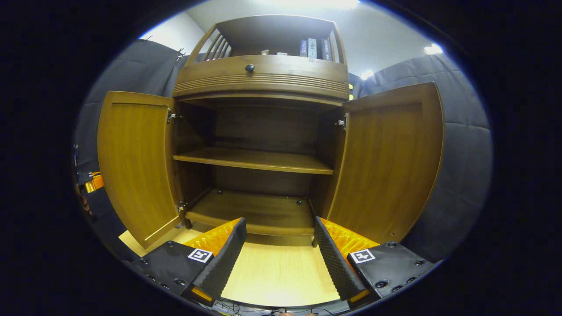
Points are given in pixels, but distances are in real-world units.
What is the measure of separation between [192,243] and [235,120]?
2.172 ft

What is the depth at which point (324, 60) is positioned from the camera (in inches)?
11.45

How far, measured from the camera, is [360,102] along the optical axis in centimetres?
24.5

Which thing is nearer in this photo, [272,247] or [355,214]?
[355,214]

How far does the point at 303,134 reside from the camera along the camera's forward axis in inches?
26.05

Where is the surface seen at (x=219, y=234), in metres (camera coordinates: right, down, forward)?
(-0.056, 0.074, 0.101)

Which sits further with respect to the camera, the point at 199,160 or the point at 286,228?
the point at 286,228

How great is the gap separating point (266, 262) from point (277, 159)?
17.12 inches

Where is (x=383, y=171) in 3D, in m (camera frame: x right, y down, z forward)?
(0.170, 0.019, 0.191)

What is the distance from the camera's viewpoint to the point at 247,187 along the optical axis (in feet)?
2.423

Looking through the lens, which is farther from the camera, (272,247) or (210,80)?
(272,247)

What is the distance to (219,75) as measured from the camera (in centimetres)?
29.5

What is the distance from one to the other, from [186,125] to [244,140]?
11.95 inches

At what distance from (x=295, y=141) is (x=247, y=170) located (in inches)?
11.82

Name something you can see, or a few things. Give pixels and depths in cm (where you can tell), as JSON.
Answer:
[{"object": "books", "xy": [313, 47]}, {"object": "cabinet", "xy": [259, 77], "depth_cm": 30.0}]

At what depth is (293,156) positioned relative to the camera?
0.575m

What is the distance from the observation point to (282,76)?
301 millimetres

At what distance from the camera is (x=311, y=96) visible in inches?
12.56
